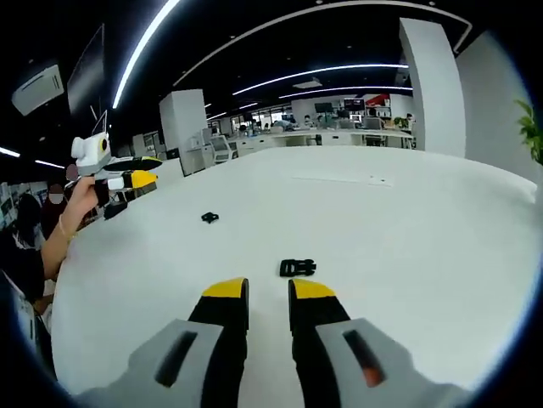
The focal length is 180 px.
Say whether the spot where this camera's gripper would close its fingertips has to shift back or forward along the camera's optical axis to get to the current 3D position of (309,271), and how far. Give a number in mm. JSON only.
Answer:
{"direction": "forward", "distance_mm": 58}

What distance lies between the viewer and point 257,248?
24.9 cm

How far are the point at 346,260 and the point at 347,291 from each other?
0.170 feet

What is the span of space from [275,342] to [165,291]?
144mm

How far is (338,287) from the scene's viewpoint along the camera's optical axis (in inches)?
6.47

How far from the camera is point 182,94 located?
3.605m

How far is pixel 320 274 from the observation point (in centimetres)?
18.7

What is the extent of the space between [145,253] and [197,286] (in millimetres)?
149

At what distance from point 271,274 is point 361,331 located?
0.476 feet

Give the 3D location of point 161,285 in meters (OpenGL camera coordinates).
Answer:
(-0.141, -0.101, -0.183)

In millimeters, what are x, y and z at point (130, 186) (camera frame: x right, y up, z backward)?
(-279, 39, -272)

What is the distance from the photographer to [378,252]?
203mm

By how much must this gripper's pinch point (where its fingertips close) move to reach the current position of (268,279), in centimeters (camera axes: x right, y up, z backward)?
(-1.4, -2.7, -6.3)

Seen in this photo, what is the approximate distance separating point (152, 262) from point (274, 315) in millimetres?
209

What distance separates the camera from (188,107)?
3854mm

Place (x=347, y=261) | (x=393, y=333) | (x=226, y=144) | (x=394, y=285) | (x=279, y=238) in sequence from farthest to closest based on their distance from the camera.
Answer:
1. (x=226, y=144)
2. (x=279, y=238)
3. (x=347, y=261)
4. (x=394, y=285)
5. (x=393, y=333)

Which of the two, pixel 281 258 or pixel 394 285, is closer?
pixel 394 285

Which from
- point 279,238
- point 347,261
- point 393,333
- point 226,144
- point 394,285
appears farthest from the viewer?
point 226,144

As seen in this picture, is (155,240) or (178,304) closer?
(178,304)

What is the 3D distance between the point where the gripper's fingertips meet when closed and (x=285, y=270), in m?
0.067

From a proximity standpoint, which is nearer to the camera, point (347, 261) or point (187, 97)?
point (347, 261)

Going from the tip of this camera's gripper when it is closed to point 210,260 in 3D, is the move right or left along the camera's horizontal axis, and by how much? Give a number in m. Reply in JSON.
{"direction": "left", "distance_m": 0.095}

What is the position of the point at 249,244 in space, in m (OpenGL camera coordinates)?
(-0.032, -0.056, -0.262)

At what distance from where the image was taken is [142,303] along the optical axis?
0.488 feet

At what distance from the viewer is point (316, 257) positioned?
21.8 centimetres

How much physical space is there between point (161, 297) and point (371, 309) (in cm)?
22.7

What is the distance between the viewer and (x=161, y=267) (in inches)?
8.54
